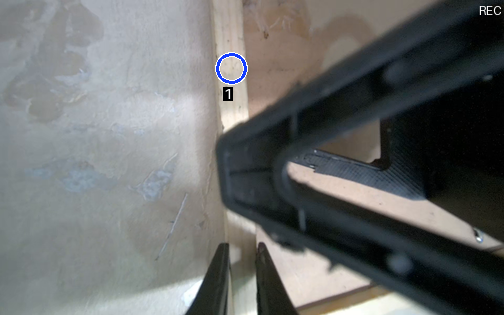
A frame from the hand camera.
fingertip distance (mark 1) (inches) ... 3.6
